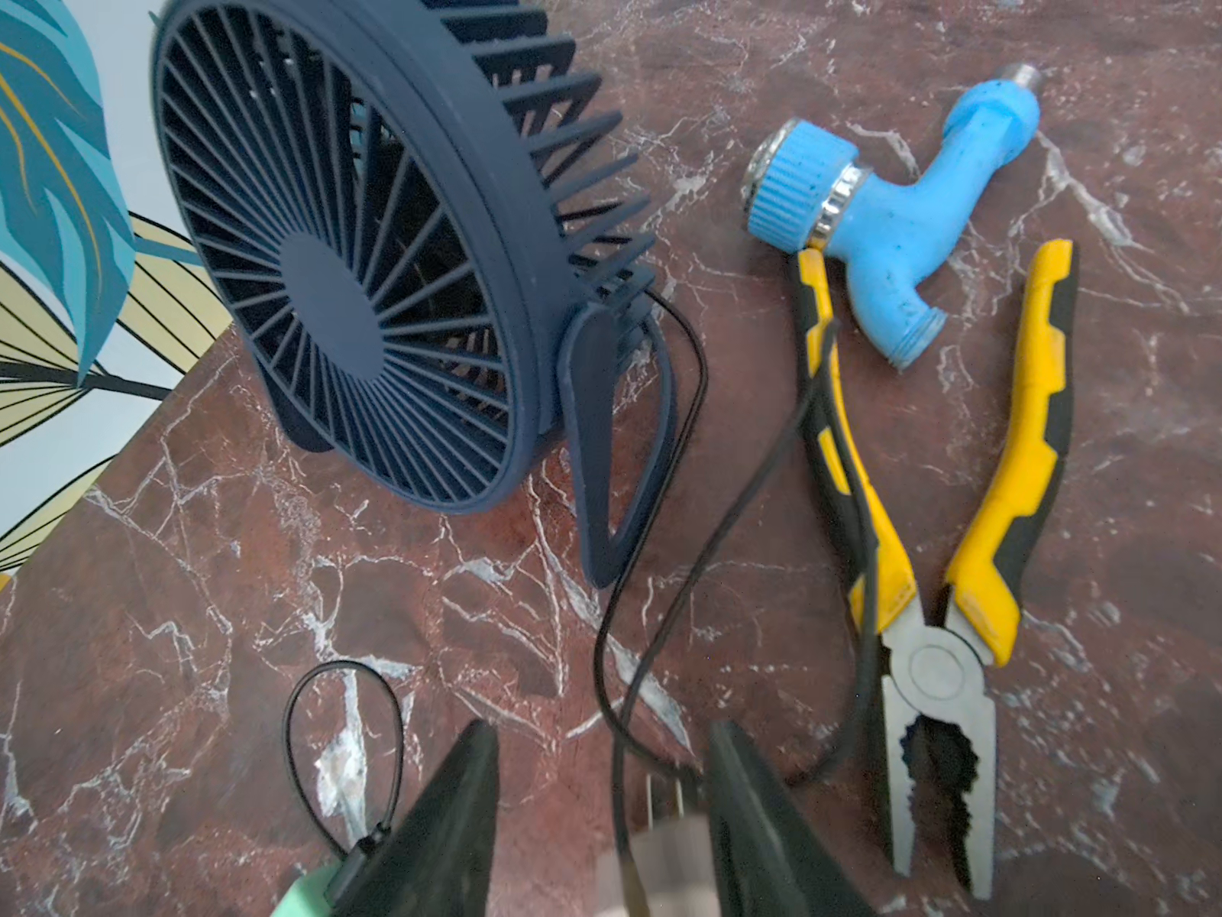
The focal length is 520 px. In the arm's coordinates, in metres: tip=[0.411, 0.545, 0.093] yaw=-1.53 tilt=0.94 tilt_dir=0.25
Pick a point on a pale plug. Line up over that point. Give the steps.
Pale plug: at (660, 858)
Going straight down, the gripper lands at: (663, 736)
Gap right in the image ≈ -0.002 m
Gap up in the image ≈ -0.029 m
Image right, in the arm's axes = (cos(yaw), sin(yaw)) = (cos(-1.53), sin(-1.53)) = (0.041, -0.999)
Image up, in the arm's axes = (-sin(yaw), cos(yaw)) = (0.999, 0.041)
Move = gap right × image right + gap up × image up = -0.002 × (0.041, -0.999) + (-0.029) × (0.999, 0.041) = (-0.029, 0.001) m
New position = tip + move = (0.411, 0.545) + (-0.029, 0.001) = (0.382, 0.546) m
Distance to move = √((-0.029)² + 0.001²) = 0.029 m
Lined up before moving (within 0.02 m)? 0.029 ≥ 0.02, so no
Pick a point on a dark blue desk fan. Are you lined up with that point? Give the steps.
Dark blue desk fan: at (354, 301)
Going straight down, the gripper lands at: (663, 736)
Gap right in the image ≈ -0.057 m
Gap up in the image ≈ 0.089 m
Image right, in the arm's axes = (cos(yaw), sin(yaw)) = (cos(-1.53), sin(-1.53)) = (0.041, -0.999)
Image up, in the arm's axes = (-sin(yaw), cos(yaw)) = (0.999, 0.041)
Move = gap right × image right + gap up × image up = -0.057 × (0.041, -0.999) + 0.089 × (0.999, 0.041) = (0.087, 0.061) m
New position = tip + move = (0.411, 0.545) + (0.087, 0.061) = (0.498, 0.606) m
Distance to move = √(0.087² + 0.061²) = 0.106 m
Lined up (within 0.02 m)? 0.106 ≥ 0.02, so no
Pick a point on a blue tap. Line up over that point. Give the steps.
Blue tap: at (884, 208)
Going straight down, the gripper lands at: (663, 736)
Gap right in the image ≈ 0.085 m
Gap up in the image ≈ 0.147 m
Image right, in the arm's axes = (cos(yaw), sin(yaw)) = (cos(-1.53), sin(-1.53)) = (0.041, -0.999)
Image up, in the arm's axes = (-sin(yaw), cos(yaw)) = (0.999, 0.041)
Move = gap right × image right + gap up × image up = 0.085 × (0.041, -0.999) + 0.147 × (0.999, 0.041) = (0.150, -0.079) m
New position = tip + move = (0.411, 0.545) + (0.150, -0.079) = (0.561, 0.466) m
Distance to move = √(0.150² + (-0.079)²) = 0.170 m
Lined up before moving (within 0.02 m)? 0.170 ≥ 0.02, so no
